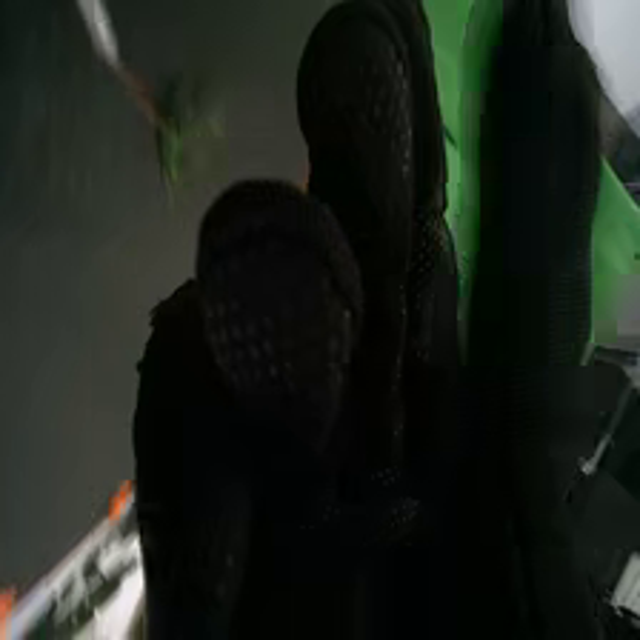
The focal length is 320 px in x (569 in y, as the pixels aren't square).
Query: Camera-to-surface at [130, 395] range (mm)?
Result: Depth: 192 mm.
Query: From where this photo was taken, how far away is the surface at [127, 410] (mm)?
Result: It's about 197 mm away.
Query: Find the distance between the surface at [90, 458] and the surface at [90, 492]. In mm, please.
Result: roughly 24 mm
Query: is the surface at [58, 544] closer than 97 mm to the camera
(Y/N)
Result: N
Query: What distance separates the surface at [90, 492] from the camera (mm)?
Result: The camera is 196 mm from the surface at [90, 492].
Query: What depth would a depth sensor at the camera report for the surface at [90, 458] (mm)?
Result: The surface at [90, 458] sits about 181 mm away.
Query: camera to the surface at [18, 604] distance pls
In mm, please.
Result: 170 mm from the camera.
